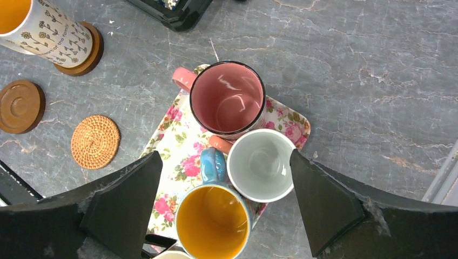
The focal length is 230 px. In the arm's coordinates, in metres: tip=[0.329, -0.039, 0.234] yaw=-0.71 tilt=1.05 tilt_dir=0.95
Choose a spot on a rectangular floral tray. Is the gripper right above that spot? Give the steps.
Rectangular floral tray: pixel (179, 140)
Going straight down, the gripper lands at: (248, 162)
Gap right in the image ≈ -0.119 m
Gap up in the image ≈ 0.037 m
Image right, in the arm's axes = (cos(yaw), sin(yaw)) = (cos(-0.71), sin(-0.71)) = (0.758, -0.652)
Image up, in the arm's axes = (-sin(yaw), cos(yaw)) = (0.652, 0.758)
Move = gap right × image right + gap up × image up = -0.119 × (0.758, -0.652) + 0.037 × (0.652, 0.758) = (-0.066, 0.106) m
New position = tip + move = (0.329, -0.039) + (-0.066, 0.106) = (0.263, 0.067) m
Length of the move = √((-0.066)² + 0.106²) = 0.125 m
Lined up (within 0.02 m)? 0.125 ≥ 0.02, so no
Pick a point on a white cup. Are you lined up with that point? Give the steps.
White cup: pixel (260, 152)
Going straight down, the gripper lands at: (248, 162)
Gap right in the image ≈ 0.015 m
Gap up in the image ≈ 0.014 m
Image right, in the arm's axes = (cos(yaw), sin(yaw)) = (cos(-0.71), sin(-0.71)) = (0.758, -0.652)
Image up, in the arm's axes = (-sin(yaw), cos(yaw)) = (0.652, 0.758)
Move = gap right × image right + gap up × image up = 0.015 × (0.758, -0.652) + 0.014 × (0.652, 0.758) = (0.020, 0.001) m
New position = tip + move = (0.329, -0.039) + (0.020, 0.001) = (0.349, -0.038) m
Length of the move = √(0.020² + 0.001²) = 0.02002 m
Lined up (within 0.02 m)? 0.02002 ≥ 0.02, so no
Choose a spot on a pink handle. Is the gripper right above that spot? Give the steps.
Pink handle: pixel (183, 77)
Going straight down, the gripper lands at: (248, 162)
Gap right in the image ≈ -0.072 m
Gap up in the image ≈ 0.101 m
Image right, in the arm's axes = (cos(yaw), sin(yaw)) = (cos(-0.71), sin(-0.71)) = (0.758, -0.652)
Image up, in the arm's axes = (-sin(yaw), cos(yaw)) = (0.652, 0.758)
Move = gap right × image right + gap up × image up = -0.072 × (0.758, -0.652) + 0.101 × (0.652, 0.758) = (0.011, 0.124) m
New position = tip + move = (0.329, -0.039) + (0.011, 0.124) = (0.340, 0.085) m
Length of the move = √(0.011² + 0.124²) = 0.124 m
Lined up (within 0.02 m)? 0.124 ≥ 0.02, so no
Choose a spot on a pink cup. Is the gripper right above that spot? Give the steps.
Pink cup: pixel (226, 91)
Going straight down, the gripper lands at: (248, 162)
Gap right in the image ≈ -0.032 m
Gap up in the image ≈ 0.106 m
Image right, in the arm's axes = (cos(yaw), sin(yaw)) = (cos(-0.71), sin(-0.71)) = (0.758, -0.652)
Image up, in the arm's axes = (-sin(yaw), cos(yaw)) = (0.652, 0.758)
Move = gap right × image right + gap up × image up = -0.032 × (0.758, -0.652) + 0.106 × (0.652, 0.758) = (0.045, 0.101) m
New position = tip + move = (0.329, -0.039) + (0.045, 0.101) = (0.374, 0.062) m
Length of the move = √(0.045² + 0.101²) = 0.111 m
Lined up (within 0.02 m)? 0.111 ≥ 0.02, so no
